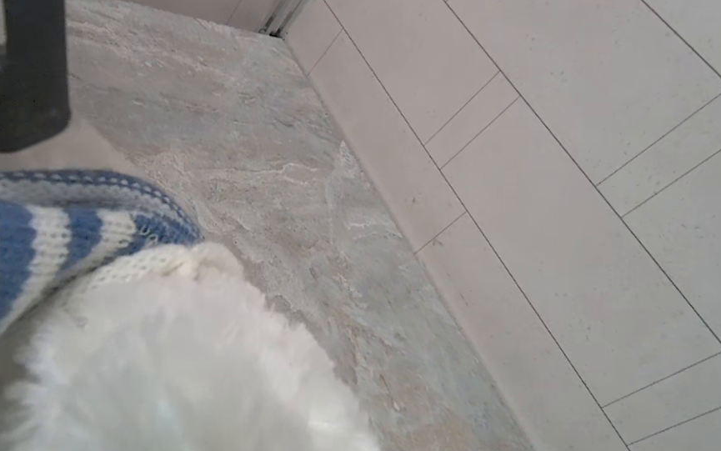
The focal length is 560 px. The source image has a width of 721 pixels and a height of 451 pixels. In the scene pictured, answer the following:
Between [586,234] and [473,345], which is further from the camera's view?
[473,345]

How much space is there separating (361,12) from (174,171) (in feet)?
1.343

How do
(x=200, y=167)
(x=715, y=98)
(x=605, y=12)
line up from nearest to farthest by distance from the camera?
(x=200, y=167) < (x=715, y=98) < (x=605, y=12)

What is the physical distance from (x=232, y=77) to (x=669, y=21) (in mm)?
451

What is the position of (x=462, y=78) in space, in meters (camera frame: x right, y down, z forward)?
(0.112, -0.166, 0.725)

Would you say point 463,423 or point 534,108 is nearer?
point 463,423

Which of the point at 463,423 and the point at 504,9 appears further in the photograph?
the point at 504,9

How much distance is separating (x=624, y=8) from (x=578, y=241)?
222 millimetres

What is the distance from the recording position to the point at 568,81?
65.9 centimetres

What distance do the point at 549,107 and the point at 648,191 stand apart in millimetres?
125

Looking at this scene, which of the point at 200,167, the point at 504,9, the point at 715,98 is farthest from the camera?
the point at 504,9

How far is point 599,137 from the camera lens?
644mm

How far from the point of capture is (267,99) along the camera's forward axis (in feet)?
2.315

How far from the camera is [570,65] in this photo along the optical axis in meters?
0.657

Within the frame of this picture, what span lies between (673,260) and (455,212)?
22.0 cm

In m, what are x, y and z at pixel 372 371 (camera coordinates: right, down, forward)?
(0.004, 0.129, 0.546)

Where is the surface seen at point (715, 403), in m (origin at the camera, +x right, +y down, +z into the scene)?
(0.308, 0.150, 0.598)

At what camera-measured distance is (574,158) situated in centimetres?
65.7

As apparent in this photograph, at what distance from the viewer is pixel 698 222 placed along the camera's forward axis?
60.0 centimetres

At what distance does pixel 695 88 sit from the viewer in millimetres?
599

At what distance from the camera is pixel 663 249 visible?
0.617 meters

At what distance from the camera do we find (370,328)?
584 mm

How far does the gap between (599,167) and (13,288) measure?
637mm
